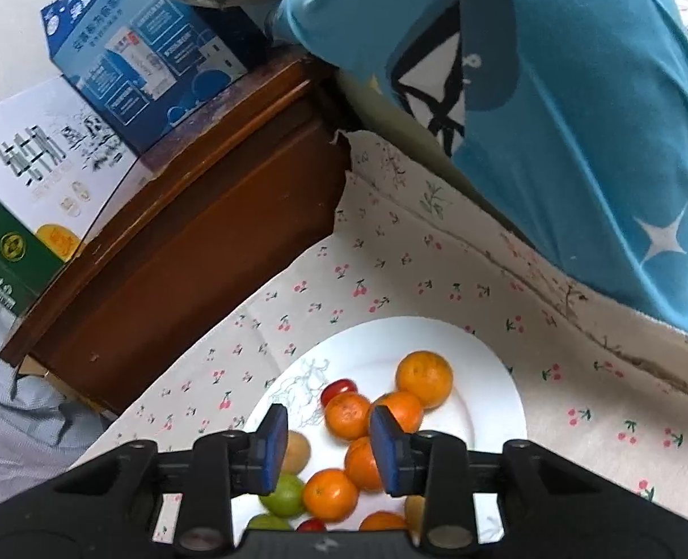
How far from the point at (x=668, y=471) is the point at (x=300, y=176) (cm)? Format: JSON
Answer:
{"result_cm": 37.0}
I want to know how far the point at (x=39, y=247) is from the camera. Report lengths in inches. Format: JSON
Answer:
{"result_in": 13.1}
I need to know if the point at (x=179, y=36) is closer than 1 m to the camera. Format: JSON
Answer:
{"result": true}
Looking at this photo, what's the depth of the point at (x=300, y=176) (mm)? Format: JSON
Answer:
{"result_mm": 394}
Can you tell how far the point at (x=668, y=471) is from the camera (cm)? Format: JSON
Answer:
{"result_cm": 14.0}
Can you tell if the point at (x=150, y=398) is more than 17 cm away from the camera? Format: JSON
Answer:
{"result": true}
